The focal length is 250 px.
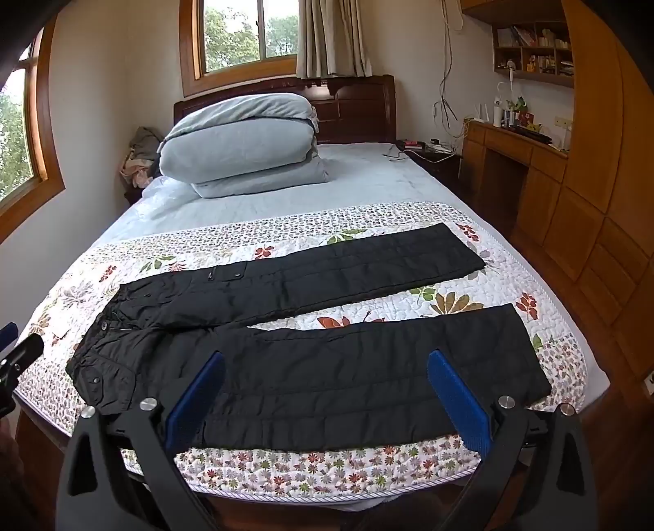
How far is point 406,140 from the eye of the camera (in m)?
1.831

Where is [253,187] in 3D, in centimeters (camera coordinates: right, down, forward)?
(-32.2, -40.5, 103.8)

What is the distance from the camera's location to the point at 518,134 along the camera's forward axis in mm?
1195

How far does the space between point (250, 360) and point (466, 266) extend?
48.8 centimetres

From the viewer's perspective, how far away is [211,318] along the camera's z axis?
0.462 meters

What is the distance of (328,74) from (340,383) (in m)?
1.987

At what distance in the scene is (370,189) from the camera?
37.71 inches

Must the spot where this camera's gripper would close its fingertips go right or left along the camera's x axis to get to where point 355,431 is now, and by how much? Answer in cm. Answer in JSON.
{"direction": "right", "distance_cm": 3.8}

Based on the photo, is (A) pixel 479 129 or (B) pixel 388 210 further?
(A) pixel 479 129

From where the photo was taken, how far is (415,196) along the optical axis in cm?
88.3

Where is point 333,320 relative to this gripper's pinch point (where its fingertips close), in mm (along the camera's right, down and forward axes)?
(13, 40, 320)

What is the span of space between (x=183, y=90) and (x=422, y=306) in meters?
2.663

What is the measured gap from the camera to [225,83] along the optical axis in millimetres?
1605

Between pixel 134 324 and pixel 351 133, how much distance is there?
76.38 inches

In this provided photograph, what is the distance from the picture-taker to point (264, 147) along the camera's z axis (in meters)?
0.935

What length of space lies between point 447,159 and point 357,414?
1.968 metres

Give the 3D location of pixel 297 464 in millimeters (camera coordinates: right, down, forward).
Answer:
(-36, 240, 258)

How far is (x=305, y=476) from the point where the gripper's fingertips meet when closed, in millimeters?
245

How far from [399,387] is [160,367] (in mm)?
392

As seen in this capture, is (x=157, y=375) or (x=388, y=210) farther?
(x=388, y=210)

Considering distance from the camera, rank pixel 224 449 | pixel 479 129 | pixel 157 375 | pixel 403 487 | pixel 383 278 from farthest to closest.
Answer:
pixel 479 129, pixel 383 278, pixel 157 375, pixel 224 449, pixel 403 487

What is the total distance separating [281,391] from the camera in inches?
13.33

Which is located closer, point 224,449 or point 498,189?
point 224,449

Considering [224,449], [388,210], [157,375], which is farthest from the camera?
[388,210]

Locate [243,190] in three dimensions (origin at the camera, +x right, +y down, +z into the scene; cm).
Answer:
(-36.9, -39.7, 104.4)

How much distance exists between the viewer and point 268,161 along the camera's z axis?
97.4 centimetres

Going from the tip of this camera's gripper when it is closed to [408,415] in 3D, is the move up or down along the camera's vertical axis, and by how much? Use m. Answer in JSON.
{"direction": "down", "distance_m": 0.149}
